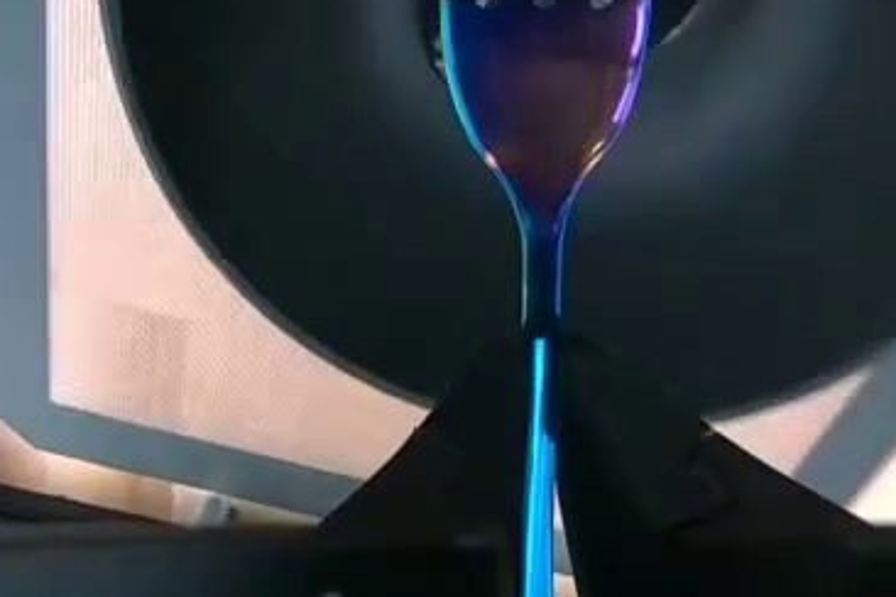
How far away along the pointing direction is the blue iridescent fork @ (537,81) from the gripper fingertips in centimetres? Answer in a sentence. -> That'd be 0.6 centimeters.
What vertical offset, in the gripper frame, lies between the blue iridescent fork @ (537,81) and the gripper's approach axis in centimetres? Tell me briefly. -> 3.9 centimeters up.
